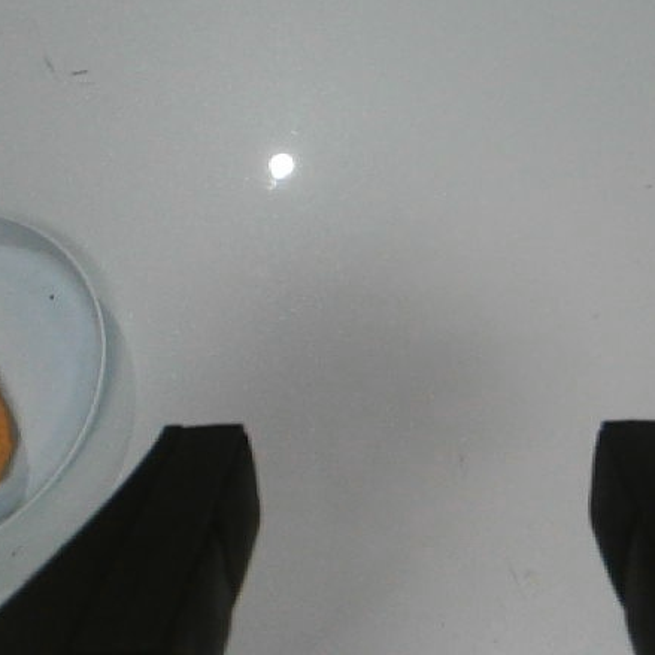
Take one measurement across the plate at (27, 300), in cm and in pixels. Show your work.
Physical span ≈ 15.7 cm
Edges: (19, 223), (19, 512)
Apparent span = 512 − 223 = 289 px
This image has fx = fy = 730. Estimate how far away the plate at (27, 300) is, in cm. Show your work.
Distance from the camera = focal length × physical span / apparent span = 730 × 15.7 / 289 = 39.7 cm
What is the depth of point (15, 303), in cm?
40.8
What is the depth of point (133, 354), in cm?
39.6
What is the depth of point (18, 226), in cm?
41.2
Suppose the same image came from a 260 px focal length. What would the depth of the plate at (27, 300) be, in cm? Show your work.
Distance from the camera = focal length × physical span / apparent span = 260 × 15.7 / 289 = 14.1 cm
